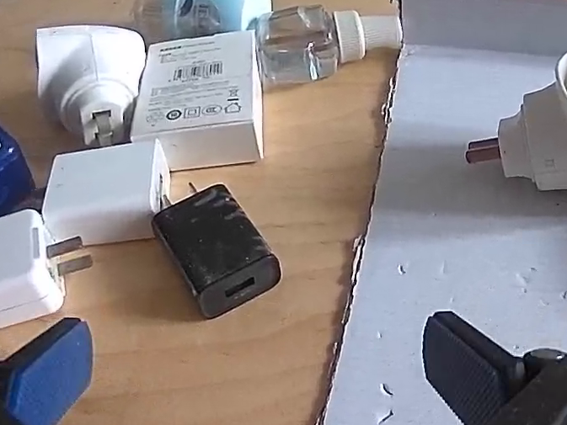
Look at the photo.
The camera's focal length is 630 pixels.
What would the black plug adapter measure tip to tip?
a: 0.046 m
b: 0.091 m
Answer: a
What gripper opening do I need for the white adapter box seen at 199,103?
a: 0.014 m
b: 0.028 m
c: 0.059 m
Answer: c
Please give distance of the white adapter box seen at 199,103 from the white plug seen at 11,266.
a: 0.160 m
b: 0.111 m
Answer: b
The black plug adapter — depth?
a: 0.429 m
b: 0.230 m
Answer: b
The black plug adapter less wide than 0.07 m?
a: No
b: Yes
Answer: b
